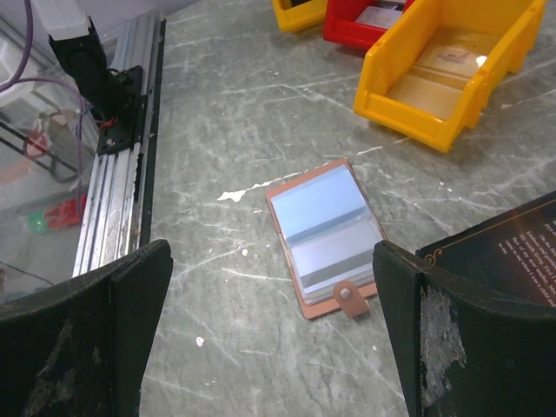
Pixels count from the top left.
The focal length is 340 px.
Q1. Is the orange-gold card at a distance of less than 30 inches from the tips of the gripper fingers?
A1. Yes

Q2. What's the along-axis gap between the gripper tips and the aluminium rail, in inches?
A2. 9.7

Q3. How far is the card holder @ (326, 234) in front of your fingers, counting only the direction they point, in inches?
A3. 4.9

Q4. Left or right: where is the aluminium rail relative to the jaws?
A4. left

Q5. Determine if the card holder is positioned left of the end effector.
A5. No

